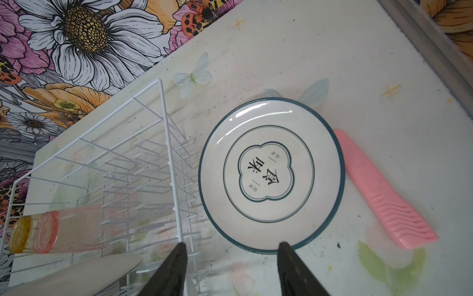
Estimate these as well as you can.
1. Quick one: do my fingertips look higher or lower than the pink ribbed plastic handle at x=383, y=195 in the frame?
lower
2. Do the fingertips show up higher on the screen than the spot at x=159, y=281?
yes
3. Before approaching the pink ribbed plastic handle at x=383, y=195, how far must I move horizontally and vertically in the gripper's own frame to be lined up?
right by 6.8 inches; down by 1.2 inches
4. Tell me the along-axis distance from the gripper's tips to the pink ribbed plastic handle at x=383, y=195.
3.3 inches
